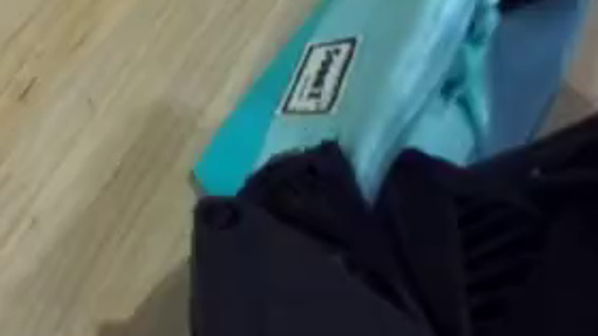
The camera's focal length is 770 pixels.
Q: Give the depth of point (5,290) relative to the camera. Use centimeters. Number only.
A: 21.1
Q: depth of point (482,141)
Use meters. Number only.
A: 0.230
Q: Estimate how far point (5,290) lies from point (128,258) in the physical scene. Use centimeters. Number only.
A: 3.8
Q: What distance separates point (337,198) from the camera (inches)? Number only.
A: 6.8
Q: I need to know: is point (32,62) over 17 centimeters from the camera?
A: Yes
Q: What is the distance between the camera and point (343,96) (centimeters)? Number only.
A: 21.1
